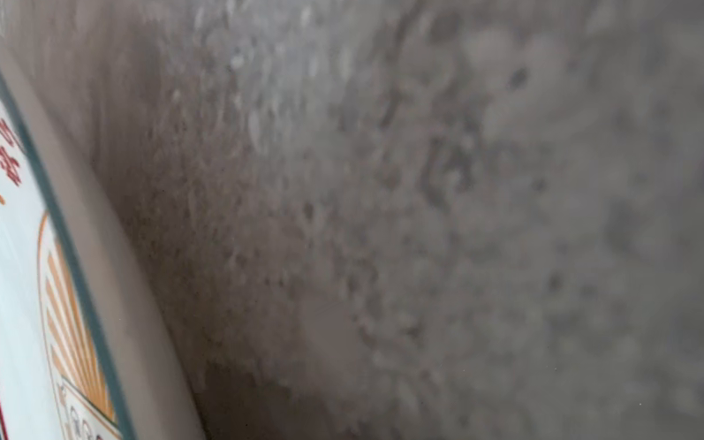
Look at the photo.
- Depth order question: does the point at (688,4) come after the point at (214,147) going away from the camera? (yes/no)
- no
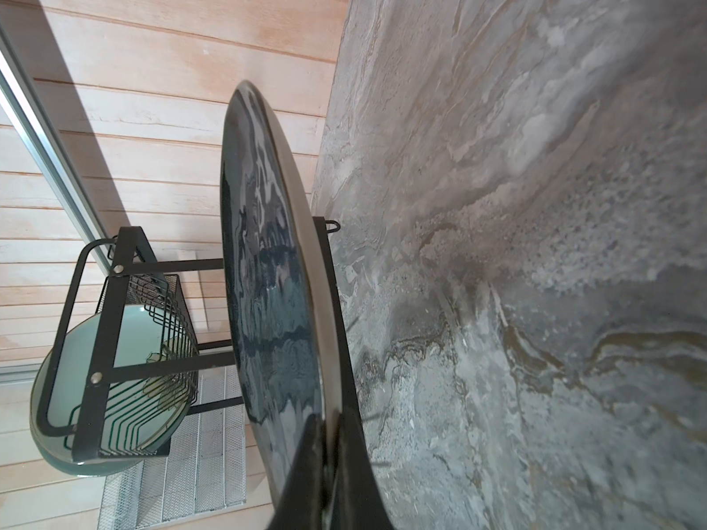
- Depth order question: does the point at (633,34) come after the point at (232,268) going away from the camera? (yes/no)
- no
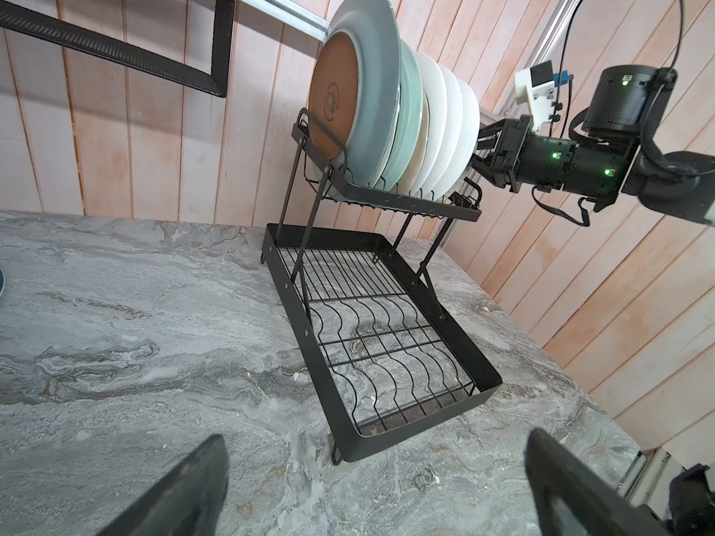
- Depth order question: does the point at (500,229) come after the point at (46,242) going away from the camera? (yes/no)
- yes
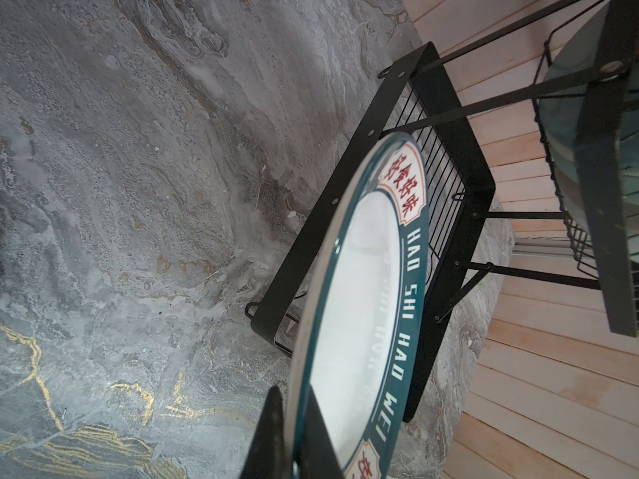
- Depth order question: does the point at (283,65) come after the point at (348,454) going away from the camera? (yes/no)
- yes
